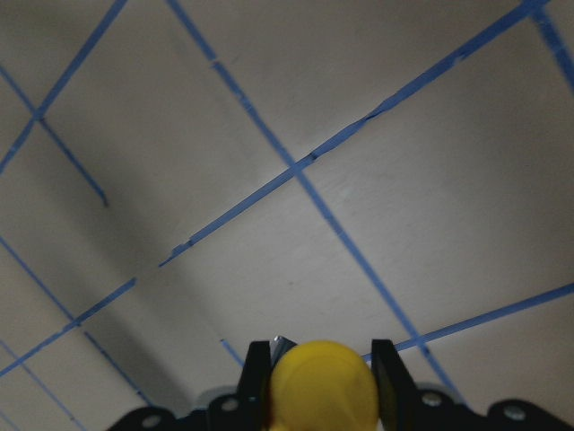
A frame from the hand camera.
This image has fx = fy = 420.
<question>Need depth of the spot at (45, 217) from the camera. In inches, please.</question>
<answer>23.5 inches</answer>
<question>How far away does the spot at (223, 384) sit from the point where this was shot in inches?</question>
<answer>24.8 inches</answer>
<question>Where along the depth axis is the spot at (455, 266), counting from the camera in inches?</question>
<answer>16.6 inches</answer>
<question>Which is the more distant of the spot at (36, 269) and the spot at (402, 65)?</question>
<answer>The spot at (36, 269)</answer>
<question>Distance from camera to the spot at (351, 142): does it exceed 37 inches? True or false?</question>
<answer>False</answer>
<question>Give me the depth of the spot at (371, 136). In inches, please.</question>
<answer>15.4 inches</answer>
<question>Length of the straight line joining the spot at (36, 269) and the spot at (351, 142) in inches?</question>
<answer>21.7 inches</answer>
